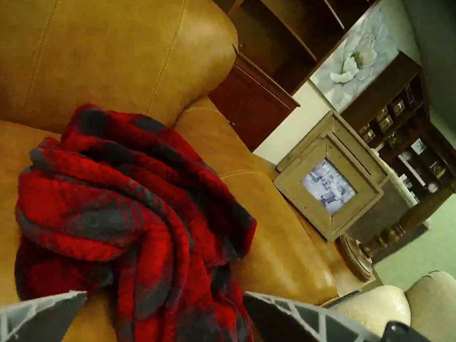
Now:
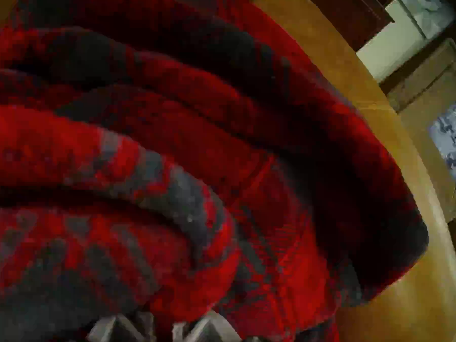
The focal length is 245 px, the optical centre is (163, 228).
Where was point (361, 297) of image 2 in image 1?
[236, 254]
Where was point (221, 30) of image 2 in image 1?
[164, 147]
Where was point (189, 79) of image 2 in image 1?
[154, 162]
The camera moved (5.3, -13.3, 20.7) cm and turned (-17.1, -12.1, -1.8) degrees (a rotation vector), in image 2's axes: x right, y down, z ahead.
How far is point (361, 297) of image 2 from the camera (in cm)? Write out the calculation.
Match in image 1: (236, 254)
Lens distortion: too large to triangulate
Depth ≈ 18.3 cm
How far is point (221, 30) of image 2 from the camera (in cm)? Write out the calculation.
Match in image 1: (164, 147)
Lens distortion: too large to triangulate
Depth ≈ 10.8 cm
